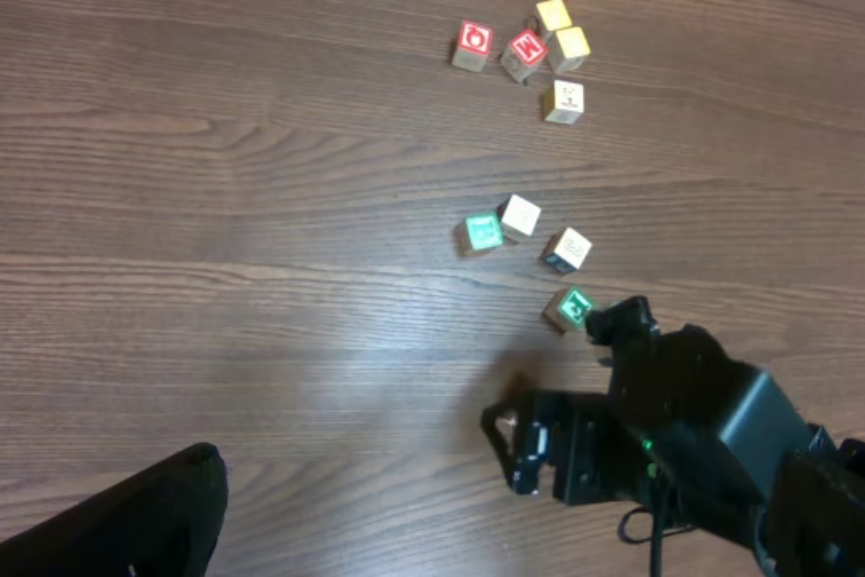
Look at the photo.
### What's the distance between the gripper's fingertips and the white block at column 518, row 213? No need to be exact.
39 centimeters

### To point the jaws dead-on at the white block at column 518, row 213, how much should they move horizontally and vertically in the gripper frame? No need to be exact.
right 2 centimeters / down 7 centimeters

